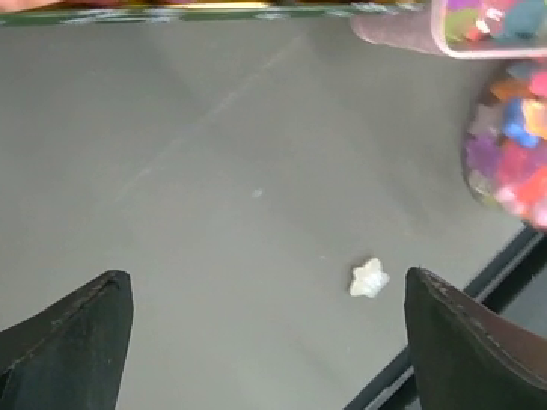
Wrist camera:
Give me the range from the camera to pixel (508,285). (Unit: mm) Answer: around 362mm
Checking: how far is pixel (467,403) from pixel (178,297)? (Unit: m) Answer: around 0.165m
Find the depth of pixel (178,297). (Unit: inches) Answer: around 9.8in
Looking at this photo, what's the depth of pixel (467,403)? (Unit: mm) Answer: around 103mm
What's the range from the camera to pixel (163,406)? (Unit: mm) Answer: around 266mm
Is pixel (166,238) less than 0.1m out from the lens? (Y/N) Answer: N
